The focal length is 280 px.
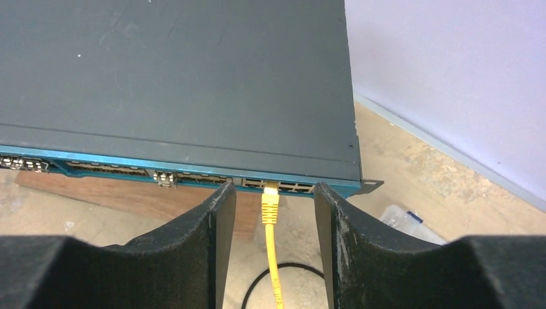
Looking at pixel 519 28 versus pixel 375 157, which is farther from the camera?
pixel 375 157

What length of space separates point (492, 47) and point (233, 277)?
518 millimetres

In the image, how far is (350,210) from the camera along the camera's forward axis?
11.0 centimetres

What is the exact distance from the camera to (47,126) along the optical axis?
200 mm

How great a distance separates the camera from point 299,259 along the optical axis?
1.518 ft

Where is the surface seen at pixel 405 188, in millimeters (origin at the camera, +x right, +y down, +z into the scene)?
(235, 55, 516)

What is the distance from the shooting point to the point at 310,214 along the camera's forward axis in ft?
1.616

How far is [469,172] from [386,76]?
244 mm

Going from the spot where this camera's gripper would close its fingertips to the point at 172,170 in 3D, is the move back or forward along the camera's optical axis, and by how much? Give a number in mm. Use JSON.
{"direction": "forward", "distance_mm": 55}

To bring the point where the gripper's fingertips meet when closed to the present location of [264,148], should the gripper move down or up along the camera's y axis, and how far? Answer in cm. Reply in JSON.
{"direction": "up", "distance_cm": 3.4}

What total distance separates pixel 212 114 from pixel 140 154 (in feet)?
0.204

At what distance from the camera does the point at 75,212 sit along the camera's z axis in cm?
48.6

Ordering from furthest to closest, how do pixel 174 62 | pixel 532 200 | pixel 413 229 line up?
pixel 532 200, pixel 413 229, pixel 174 62

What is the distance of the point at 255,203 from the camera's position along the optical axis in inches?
19.07

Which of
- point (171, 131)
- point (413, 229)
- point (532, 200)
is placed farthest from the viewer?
point (532, 200)

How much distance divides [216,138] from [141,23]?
0.138 metres

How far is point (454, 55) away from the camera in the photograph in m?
0.433

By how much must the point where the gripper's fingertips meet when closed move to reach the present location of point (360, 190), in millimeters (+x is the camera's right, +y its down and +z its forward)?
(72, 1, 88)

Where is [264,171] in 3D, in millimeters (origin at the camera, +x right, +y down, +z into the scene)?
(-10, 10, 212)

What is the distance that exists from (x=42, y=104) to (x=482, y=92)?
22.40 inches

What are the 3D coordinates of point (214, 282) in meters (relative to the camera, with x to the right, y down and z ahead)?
(-0.022, 0.042, 0.095)

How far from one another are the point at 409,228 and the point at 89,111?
451 millimetres

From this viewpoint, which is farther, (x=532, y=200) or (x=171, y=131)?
(x=532, y=200)

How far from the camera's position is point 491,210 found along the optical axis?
50.2 centimetres

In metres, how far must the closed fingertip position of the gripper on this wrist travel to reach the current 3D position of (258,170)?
0.067

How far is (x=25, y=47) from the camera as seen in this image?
22.4 centimetres

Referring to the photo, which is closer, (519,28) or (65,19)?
(65,19)
